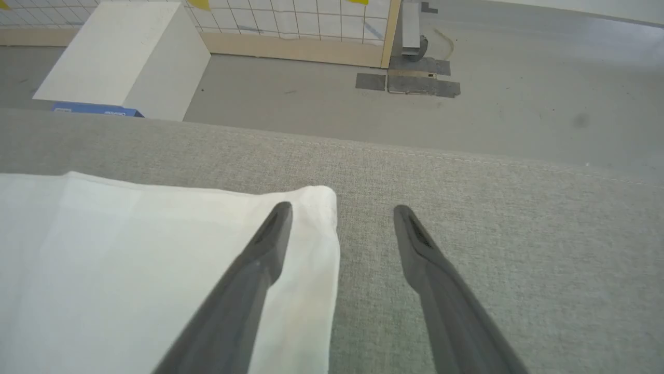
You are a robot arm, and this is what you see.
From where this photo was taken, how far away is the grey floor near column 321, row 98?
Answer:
615mm
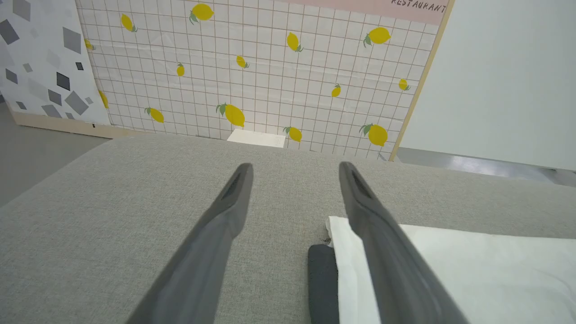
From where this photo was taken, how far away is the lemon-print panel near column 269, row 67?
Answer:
813mm
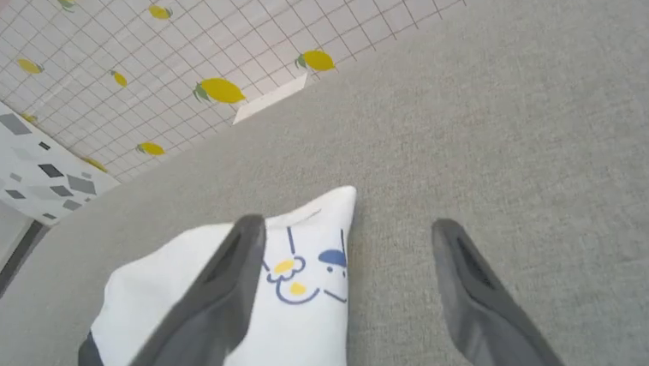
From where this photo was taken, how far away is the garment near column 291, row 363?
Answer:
165mm
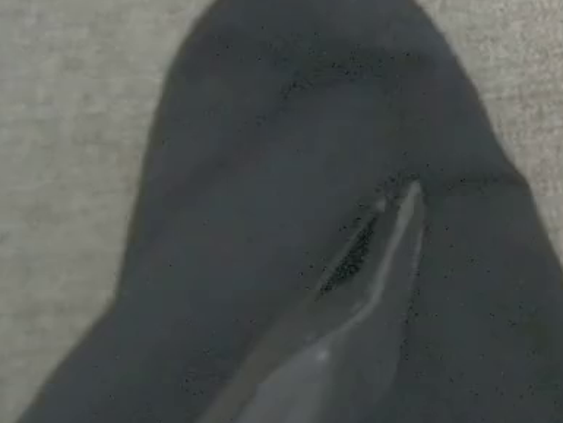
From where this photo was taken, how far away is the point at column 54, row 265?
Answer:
113mm
